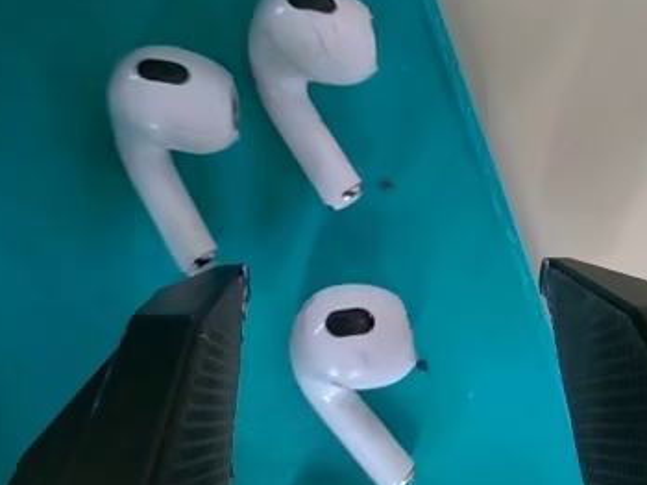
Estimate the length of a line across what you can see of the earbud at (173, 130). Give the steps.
Physical size: about 3.1 cm
Endpoints: (173, 49), (173, 256)
Apparent size = 256 - 49 = 207 px
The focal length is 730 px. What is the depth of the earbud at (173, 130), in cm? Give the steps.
Distance = focal length * physical size / apparent size = 730 * 3.1 / 207 = 10.9 cm
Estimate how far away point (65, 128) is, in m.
0.11
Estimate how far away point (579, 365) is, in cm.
9.8
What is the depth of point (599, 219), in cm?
12.5
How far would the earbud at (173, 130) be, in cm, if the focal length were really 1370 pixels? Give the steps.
Distance = focal length * physical size / apparent size = 1370 * 3.1 / 207 = 20.5 cm
